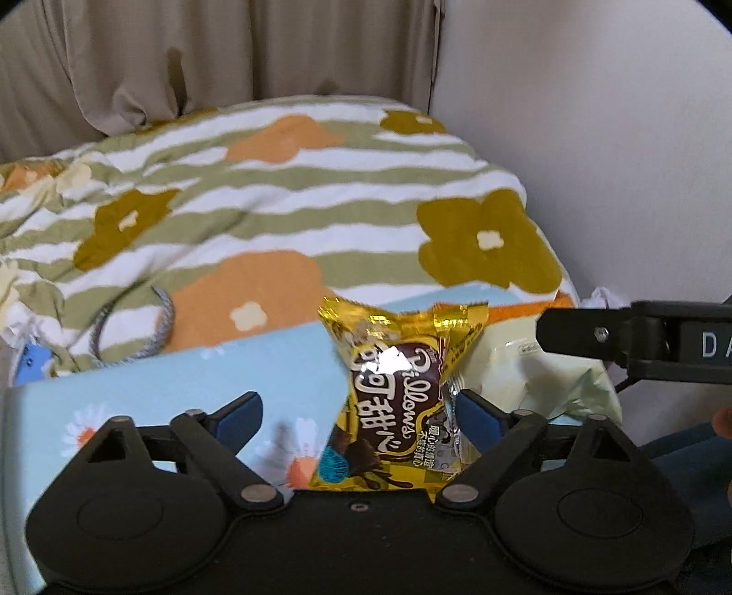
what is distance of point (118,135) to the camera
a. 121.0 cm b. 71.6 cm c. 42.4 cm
b
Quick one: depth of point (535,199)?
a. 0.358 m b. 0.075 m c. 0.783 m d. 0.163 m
c
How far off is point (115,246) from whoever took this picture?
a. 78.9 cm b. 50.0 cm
b
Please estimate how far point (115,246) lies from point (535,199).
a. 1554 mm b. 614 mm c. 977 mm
c
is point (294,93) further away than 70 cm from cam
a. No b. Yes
b
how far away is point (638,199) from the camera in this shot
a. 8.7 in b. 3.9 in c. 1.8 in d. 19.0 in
d
